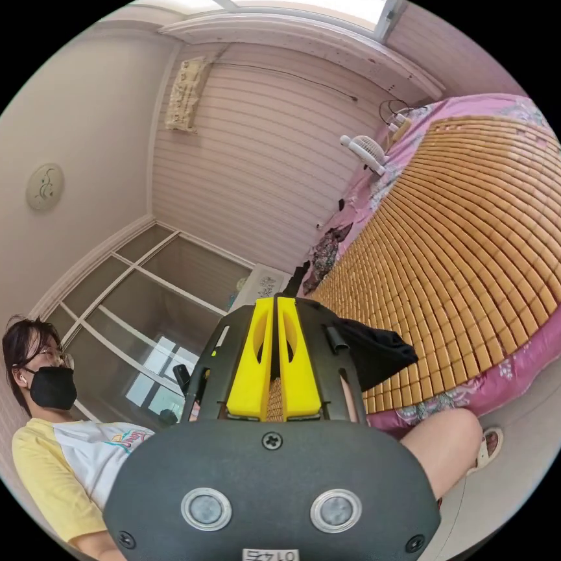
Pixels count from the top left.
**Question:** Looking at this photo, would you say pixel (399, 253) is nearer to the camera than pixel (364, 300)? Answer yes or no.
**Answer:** yes

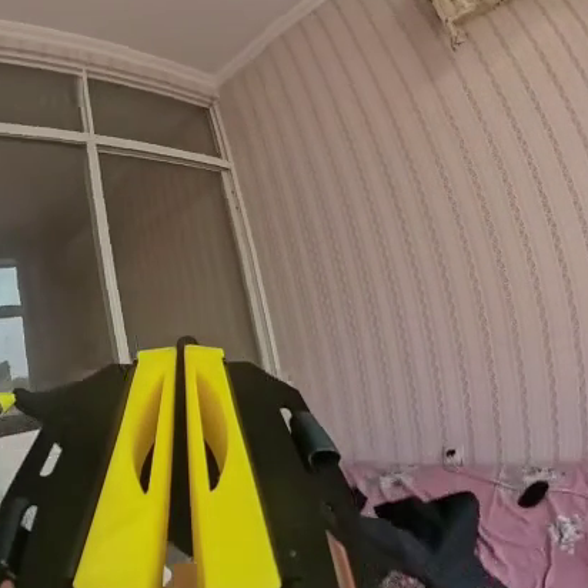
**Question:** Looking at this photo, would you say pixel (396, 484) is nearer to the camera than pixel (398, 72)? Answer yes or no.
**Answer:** yes

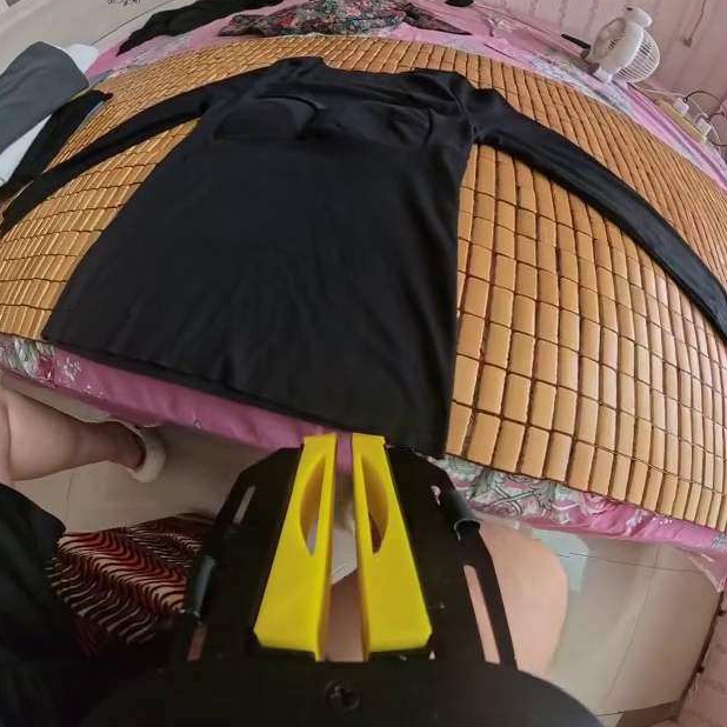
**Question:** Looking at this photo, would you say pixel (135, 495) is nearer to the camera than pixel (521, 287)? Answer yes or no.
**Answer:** no

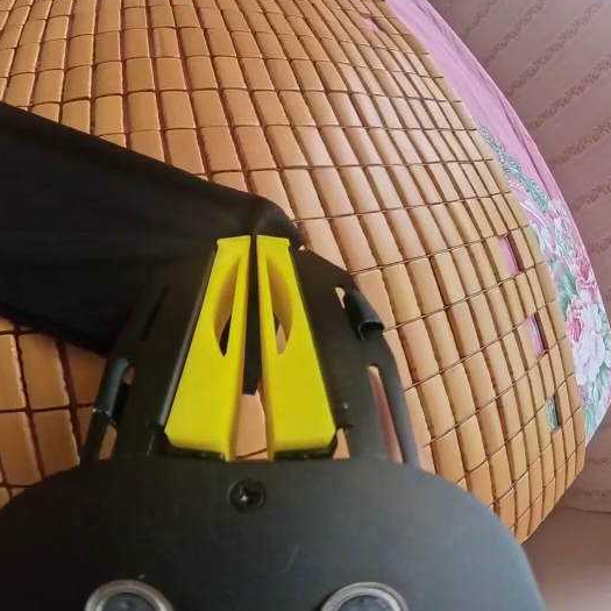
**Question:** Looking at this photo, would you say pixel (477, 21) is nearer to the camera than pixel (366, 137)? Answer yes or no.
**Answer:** no

